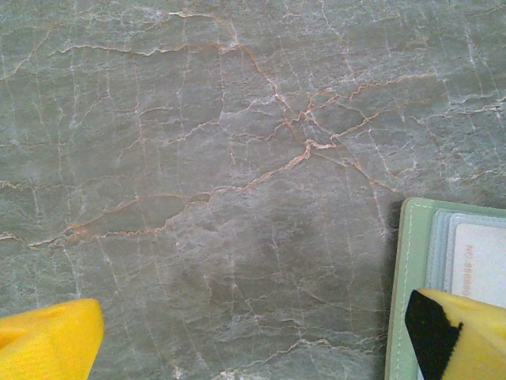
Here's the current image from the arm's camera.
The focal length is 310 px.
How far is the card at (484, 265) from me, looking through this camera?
Approx. 12.6 centimetres
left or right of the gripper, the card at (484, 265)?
Right
